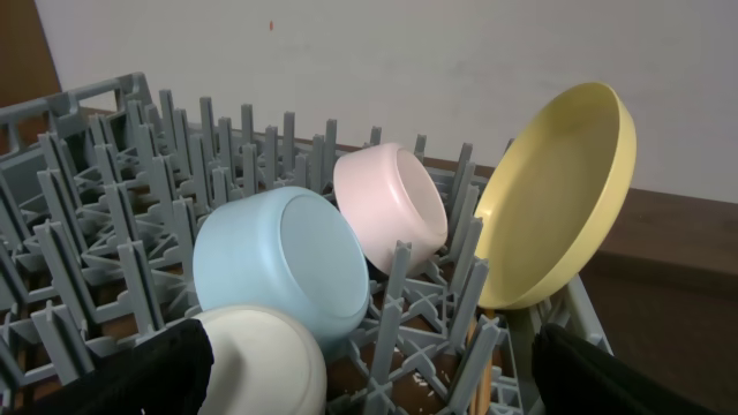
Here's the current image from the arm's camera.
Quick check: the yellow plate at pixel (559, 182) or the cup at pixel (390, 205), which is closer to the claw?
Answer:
cup
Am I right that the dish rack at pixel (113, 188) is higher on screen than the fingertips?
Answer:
yes
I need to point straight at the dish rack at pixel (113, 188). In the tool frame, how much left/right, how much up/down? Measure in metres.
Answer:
left: 0.184, down: 0.032
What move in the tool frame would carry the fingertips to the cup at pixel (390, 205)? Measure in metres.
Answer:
right: 0.013, down: 0.047, forward: 0.177
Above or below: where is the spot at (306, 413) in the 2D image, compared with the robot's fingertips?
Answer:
below
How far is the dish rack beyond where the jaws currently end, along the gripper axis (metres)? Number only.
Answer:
0.173
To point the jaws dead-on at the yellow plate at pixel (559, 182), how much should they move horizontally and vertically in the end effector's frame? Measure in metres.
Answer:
right: 0.150, down: 0.041
